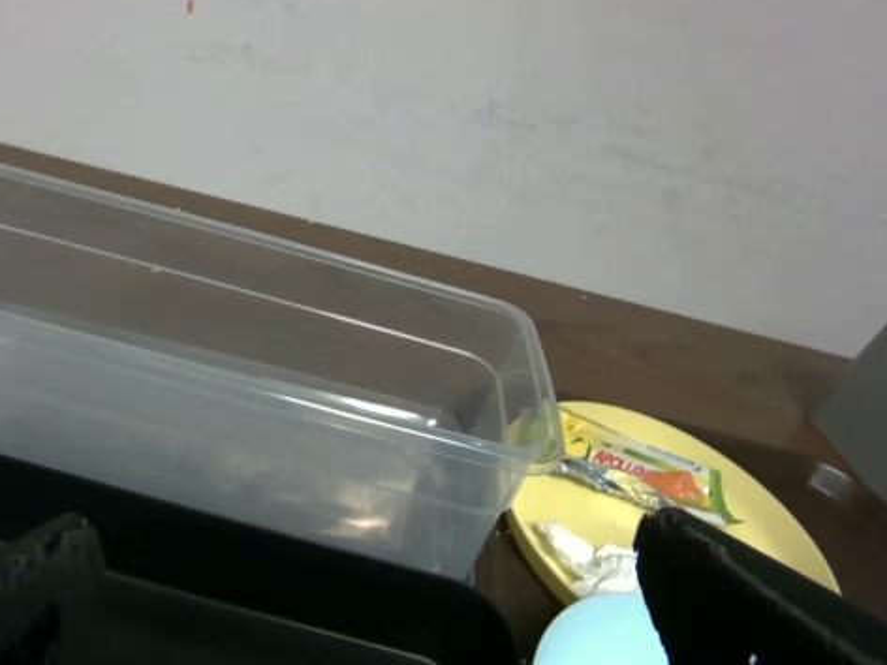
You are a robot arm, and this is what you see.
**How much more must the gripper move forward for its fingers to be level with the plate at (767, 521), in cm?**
about 20.3 cm

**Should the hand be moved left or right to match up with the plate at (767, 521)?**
right

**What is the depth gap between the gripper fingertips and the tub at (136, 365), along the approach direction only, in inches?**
about 4.8 in

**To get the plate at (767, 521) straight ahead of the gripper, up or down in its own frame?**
down

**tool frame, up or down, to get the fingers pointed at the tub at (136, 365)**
down

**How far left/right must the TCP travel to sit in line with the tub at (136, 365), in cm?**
left: 8.3 cm

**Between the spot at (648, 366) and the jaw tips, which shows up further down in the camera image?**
the jaw tips

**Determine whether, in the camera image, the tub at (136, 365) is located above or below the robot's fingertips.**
above

